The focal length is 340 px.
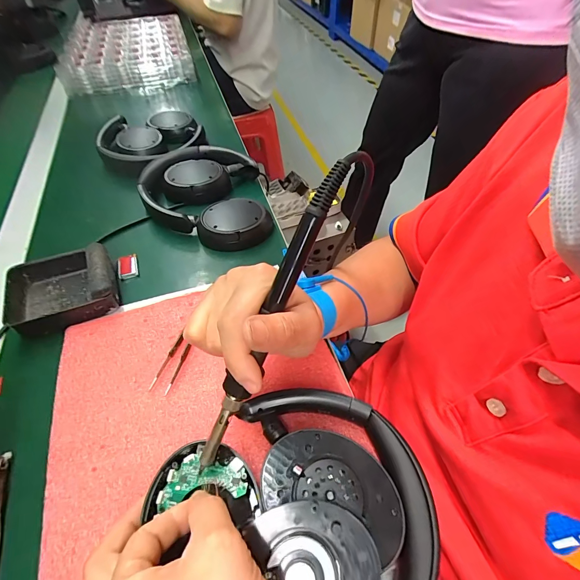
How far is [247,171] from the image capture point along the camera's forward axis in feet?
1.57

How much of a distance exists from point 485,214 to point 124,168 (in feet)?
1.52

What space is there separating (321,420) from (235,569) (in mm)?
127

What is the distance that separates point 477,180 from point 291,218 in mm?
421

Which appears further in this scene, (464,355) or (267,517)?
(464,355)

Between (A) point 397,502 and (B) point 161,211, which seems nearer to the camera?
(A) point 397,502

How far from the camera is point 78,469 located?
0.804 feet

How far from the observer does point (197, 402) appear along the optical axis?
0.904 ft

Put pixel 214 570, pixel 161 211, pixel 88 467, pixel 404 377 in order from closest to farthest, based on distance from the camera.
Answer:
pixel 214 570 → pixel 88 467 → pixel 404 377 → pixel 161 211

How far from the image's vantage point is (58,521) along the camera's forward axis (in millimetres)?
226

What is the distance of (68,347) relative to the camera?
1.012 feet

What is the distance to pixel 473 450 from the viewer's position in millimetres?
233

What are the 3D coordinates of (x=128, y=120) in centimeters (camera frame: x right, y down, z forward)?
(-35.5, -37.5, 74.3)

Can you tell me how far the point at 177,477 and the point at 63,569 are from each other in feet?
0.28

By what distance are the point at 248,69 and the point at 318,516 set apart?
4.441 ft

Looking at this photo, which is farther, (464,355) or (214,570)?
(464,355)

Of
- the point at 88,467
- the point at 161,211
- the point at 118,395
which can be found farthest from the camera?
the point at 161,211

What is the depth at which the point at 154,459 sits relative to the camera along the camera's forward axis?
0.815 ft

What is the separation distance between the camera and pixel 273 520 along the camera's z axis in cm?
19.4

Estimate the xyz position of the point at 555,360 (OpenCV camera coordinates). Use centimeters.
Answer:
(13.7, 3.6, 17.3)

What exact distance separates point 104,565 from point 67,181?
472 millimetres

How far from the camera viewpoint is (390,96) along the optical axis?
0.87 m

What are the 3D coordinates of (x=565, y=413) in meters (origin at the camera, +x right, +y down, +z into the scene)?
(0.144, 0.065, 0.176)
